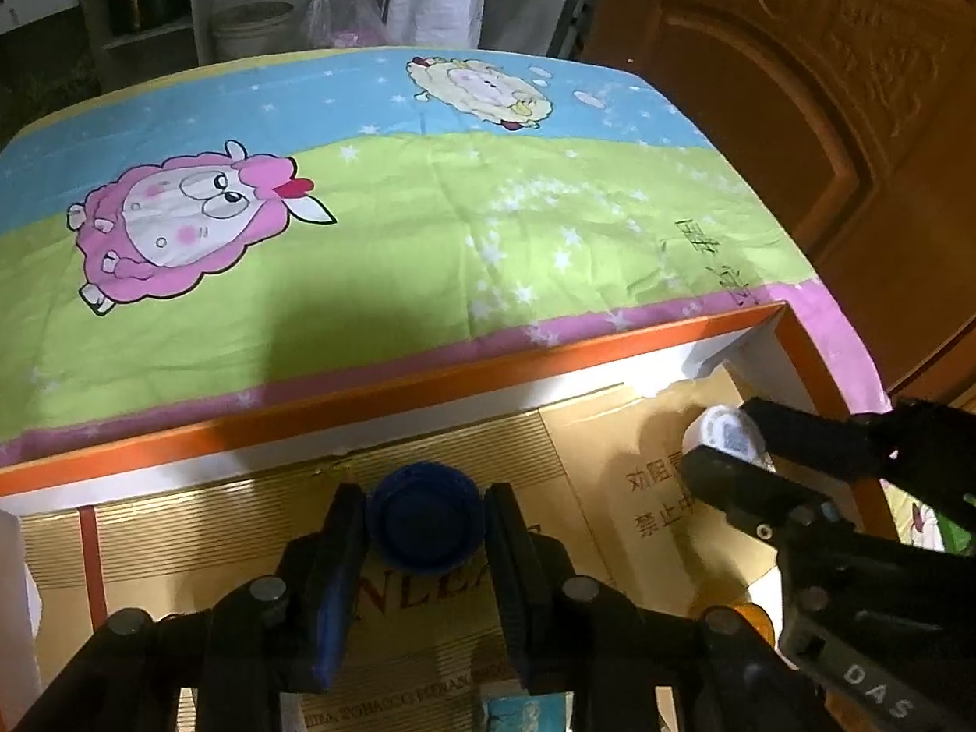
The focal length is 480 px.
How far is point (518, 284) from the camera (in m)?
0.180
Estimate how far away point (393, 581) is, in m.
0.119
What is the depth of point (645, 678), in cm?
5.4
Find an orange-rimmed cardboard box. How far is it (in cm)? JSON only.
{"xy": [765, 344], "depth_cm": 16.2}
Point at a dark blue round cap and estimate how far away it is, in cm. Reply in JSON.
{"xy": [423, 513], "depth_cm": 11.8}
